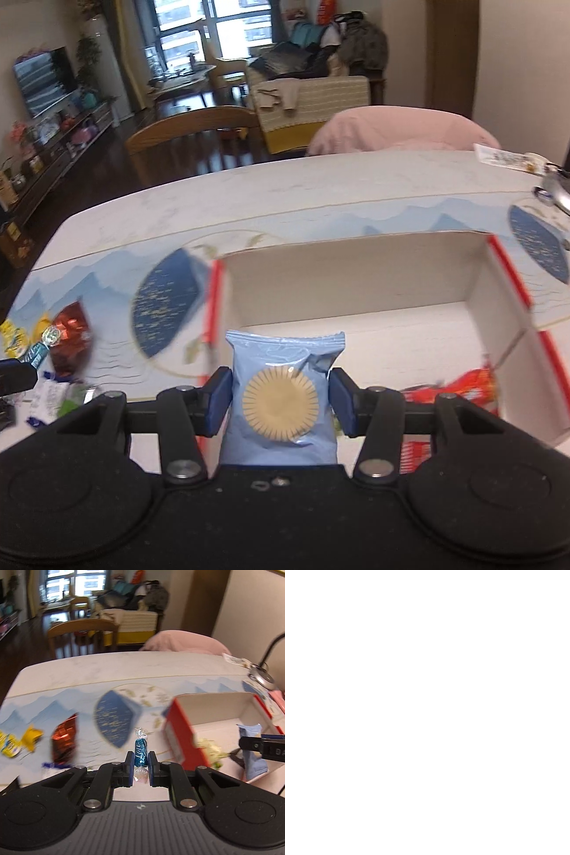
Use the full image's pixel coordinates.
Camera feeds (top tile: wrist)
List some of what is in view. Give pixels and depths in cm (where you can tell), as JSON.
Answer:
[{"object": "red packet", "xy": [460, 388]}, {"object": "red box", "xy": [508, 285], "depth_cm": 25.4}, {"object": "light-blue cookie packet", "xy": [281, 394], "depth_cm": 13.0}]

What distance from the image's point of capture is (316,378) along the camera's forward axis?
13.7cm

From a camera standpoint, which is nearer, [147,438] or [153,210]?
[147,438]

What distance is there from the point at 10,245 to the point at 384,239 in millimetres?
2468

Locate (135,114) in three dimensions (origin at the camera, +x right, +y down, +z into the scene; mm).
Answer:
(-2132, -2462, 3889)

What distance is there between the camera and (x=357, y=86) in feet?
5.440

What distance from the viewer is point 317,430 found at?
0.420 ft

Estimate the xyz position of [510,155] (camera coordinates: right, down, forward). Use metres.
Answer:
(0.524, -0.309, 0.585)

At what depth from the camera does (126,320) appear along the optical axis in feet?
1.323

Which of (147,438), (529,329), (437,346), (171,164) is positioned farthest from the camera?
(171,164)

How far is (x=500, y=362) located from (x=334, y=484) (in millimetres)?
309

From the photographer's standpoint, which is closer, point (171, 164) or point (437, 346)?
point (437, 346)

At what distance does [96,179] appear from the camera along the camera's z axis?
8.404 ft

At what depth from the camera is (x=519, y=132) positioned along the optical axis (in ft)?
2.483

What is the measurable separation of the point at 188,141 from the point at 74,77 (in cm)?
220.3

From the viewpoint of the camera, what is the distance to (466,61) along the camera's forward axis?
1588 millimetres

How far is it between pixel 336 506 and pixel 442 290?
340 mm

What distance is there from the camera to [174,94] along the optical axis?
289.0 cm
